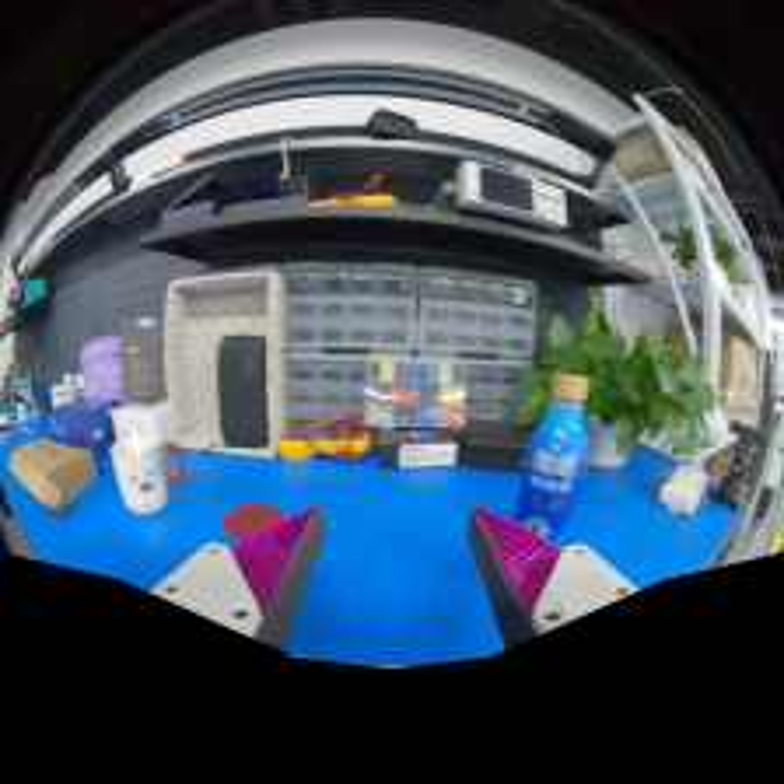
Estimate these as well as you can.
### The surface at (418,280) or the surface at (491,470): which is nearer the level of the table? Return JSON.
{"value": "surface at (491,470)"}

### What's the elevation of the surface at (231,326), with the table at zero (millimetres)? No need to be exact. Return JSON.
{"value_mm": 245}

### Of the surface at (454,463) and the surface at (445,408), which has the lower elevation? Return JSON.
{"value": "surface at (454,463)"}

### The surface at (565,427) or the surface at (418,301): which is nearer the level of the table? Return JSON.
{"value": "surface at (565,427)"}

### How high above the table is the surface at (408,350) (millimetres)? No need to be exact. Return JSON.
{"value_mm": 201}

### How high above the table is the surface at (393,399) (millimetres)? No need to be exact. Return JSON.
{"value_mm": 110}

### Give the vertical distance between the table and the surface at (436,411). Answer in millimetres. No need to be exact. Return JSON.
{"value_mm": 89}

